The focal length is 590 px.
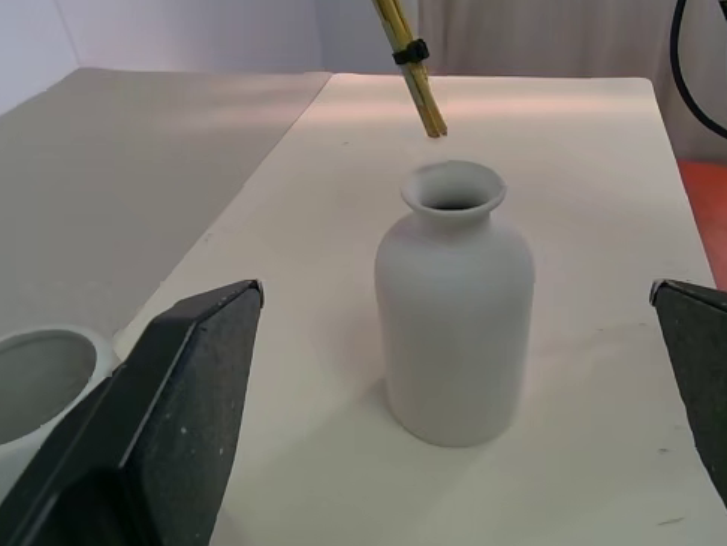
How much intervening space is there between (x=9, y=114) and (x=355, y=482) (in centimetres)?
72.9

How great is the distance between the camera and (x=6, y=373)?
0.651 feet

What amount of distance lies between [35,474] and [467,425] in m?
0.26

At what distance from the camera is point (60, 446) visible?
2.47 inches

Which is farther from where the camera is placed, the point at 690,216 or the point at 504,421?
the point at 690,216

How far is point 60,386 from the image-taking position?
20.6 centimetres

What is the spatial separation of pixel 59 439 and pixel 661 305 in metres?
0.09

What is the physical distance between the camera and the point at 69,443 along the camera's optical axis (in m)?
0.06

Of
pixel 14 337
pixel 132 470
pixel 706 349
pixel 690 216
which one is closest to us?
pixel 132 470

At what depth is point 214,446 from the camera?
0.262ft

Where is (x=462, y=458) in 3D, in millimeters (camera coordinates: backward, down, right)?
(-304, 96, 52)

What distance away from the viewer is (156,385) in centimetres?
6.8

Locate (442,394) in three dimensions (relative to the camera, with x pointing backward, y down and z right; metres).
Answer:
(-0.288, 0.059, 0.039)

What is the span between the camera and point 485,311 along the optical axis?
0.853 ft

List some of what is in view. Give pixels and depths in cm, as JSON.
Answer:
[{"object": "short vase", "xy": [454, 304], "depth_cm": 25.4}]

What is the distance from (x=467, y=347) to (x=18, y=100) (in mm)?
762

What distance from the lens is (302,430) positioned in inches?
13.01

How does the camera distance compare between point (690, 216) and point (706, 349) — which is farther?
point (690, 216)
